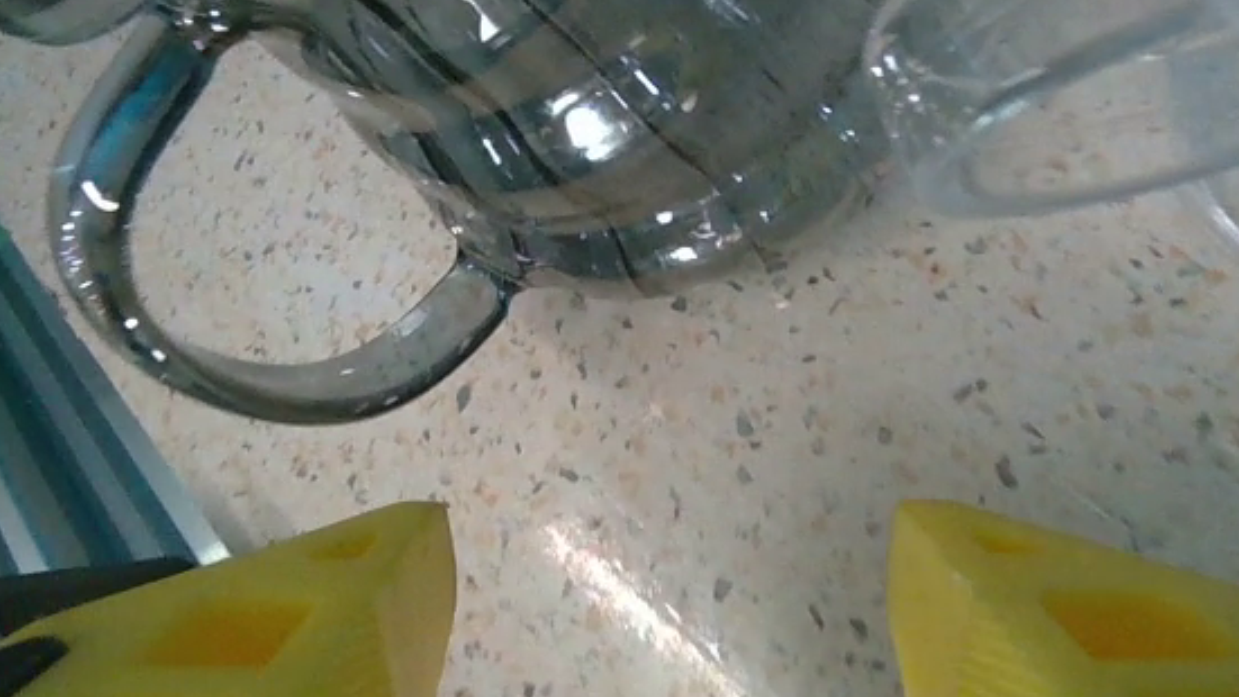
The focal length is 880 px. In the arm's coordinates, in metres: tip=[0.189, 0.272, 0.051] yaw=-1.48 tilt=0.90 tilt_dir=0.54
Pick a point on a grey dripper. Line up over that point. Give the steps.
Grey dripper: pixel (608, 12)
Going straight down, the gripper lands at: (810, 537)
Gap right in the image ≈ 0.002 m
Gap up in the image ≈ 0.055 m
Image right, in the arm's axes = (cos(yaw), sin(yaw)) = (cos(-1.48), sin(-1.48)) = (0.091, -0.996)
Image up, in the arm's axes = (-sin(yaw), cos(yaw)) = (0.996, 0.091)
Move = gap right * image right + gap up * image up = 0.002 * (0.091, -0.996) + 0.055 * (0.996, 0.091) = (0.055, 0.003) m
New position = tip + move = (0.189, 0.272) + (0.055, 0.003) = (0.244, 0.275) m
Distance to move = sqrt(0.055^2 + 0.003^2) = 0.055 m
Lined up before the move (within 0.02 m)? 0.055 >= 0.02, so no
